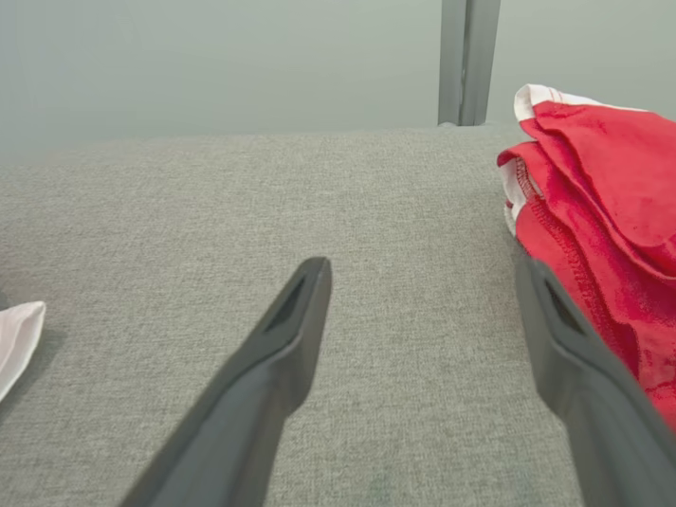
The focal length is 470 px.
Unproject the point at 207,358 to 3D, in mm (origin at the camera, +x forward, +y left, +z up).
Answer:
(200, 53, -43)

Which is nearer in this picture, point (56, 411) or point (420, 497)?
point (420, 497)

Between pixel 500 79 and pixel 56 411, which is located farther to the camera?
pixel 500 79

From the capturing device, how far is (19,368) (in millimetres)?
196

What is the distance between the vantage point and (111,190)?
320 millimetres

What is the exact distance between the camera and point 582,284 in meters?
0.160

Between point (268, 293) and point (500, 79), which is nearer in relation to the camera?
point (268, 293)

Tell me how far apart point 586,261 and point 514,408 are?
62 mm

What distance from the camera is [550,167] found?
18.8 cm

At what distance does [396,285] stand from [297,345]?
143 mm

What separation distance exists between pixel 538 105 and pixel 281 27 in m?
0.460

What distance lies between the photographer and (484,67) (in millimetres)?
619

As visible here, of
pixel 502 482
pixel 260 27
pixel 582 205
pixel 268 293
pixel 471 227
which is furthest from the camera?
pixel 260 27

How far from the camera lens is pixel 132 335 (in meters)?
0.214

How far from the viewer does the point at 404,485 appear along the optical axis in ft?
0.499

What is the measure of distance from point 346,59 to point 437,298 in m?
0.490

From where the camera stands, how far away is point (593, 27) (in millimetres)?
577

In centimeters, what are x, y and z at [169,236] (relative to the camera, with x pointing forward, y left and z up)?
(26.9, 9.1, 0.9)

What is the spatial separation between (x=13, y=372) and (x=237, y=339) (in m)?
0.083

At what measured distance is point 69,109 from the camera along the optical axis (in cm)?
65.4

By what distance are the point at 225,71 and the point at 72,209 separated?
0.383 meters

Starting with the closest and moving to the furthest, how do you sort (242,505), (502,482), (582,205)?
(242,505)
(502,482)
(582,205)

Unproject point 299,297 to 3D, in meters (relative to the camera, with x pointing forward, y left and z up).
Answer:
(0.095, 0.007, -0.009)
